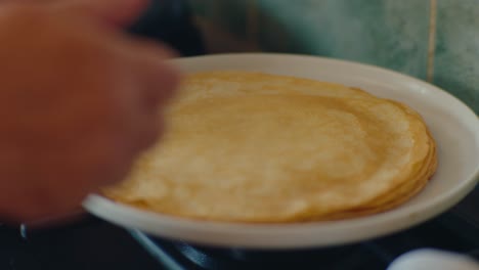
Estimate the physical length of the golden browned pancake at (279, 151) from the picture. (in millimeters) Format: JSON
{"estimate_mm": 195}
